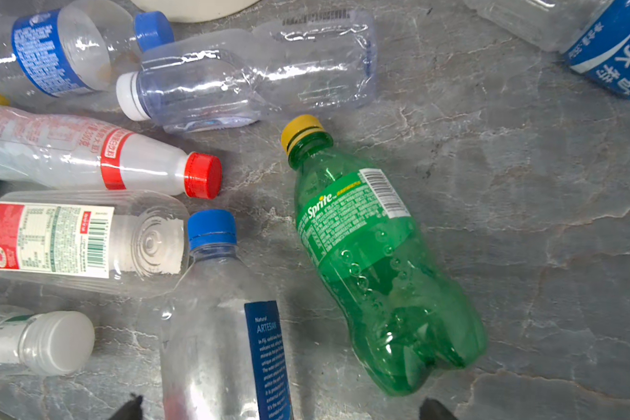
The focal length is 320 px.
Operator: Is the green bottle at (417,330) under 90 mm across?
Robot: Yes
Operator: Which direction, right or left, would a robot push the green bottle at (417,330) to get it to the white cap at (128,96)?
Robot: left
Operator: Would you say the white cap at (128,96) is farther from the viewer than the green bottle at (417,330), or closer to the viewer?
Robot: farther
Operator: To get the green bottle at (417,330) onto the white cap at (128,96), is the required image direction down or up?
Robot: up
